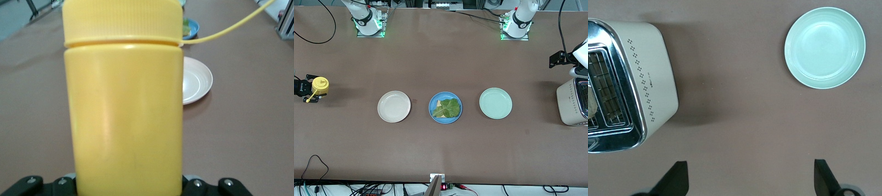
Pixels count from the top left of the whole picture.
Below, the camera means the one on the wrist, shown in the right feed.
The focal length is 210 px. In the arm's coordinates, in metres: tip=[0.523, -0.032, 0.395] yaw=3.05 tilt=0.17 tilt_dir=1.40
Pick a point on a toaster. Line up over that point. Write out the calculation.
Toaster: at (654, 82)
Spot straight below the gripper: (763, 68)
Gap right in the image ≈ -0.228 m
Gap up in the image ≈ -0.006 m
Image right, in the arm's axes = (cos(yaw), sin(yaw)) = (cos(3.05), sin(3.05)) = (-0.996, 0.091)
Image up, in the arm's axes = (-sin(yaw), cos(yaw)) = (-0.091, -0.996)
Move = gap right × image right + gap up × image up = -0.228 × (-0.996, 0.091) + (-0.006) × (-0.091, -0.996) = (0.228, -0.015) m
New position = tip + move = (0.523, -0.032) + (0.228, -0.015) = (0.751, -0.047) m
Distance to move = √(0.228² + (-0.015)²) = 0.228 m
Lined up before the move (within 0.02 m)? 0.228 ≥ 0.02, so no
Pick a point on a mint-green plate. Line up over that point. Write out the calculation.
Mint-green plate: at (824, 48)
Spot straight below the gripper: (763, 68)
Gap right in the image ≈ 0.154 m
Gap up in the image ≈ 0.049 m
Image right, in the arm's axes = (cos(yaw), sin(yaw)) = (cos(3.05), sin(3.05)) = (-0.996, 0.091)
Image up, in the arm's axes = (-sin(yaw), cos(yaw)) = (-0.091, -0.996)
Move = gap right × image right + gap up × image up = 0.154 × (-0.996, 0.091) + 0.049 × (-0.091, -0.996) = (-0.158, -0.035) m
New position = tip + move = (0.523, -0.032) + (-0.158, -0.035) = (0.365, -0.067) m
Distance to move = √((-0.158)² + (-0.035)²) = 0.162 m
Lined up before the move (within 0.02 m)? 0.162 ≥ 0.02, so no
